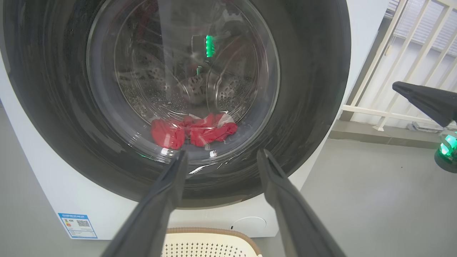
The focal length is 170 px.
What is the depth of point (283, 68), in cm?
25.8
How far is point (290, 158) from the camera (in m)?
0.32
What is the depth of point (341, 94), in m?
0.26
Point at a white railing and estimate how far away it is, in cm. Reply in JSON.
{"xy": [403, 71], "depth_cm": 128.6}
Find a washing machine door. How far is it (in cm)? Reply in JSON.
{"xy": [314, 106], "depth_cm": 27.6}
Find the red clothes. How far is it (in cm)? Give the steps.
Pixel: (195, 130)
Endpoints: (152, 135), (237, 126)
Size in pixels = sqrt((237 - 152)^2 + (135 - 126)^2) = 85 px
Actual size: about 17.8 cm
Depth = focal length * actual size / size in pixels = 170 * 17.8 / 85 = 35.6 cm
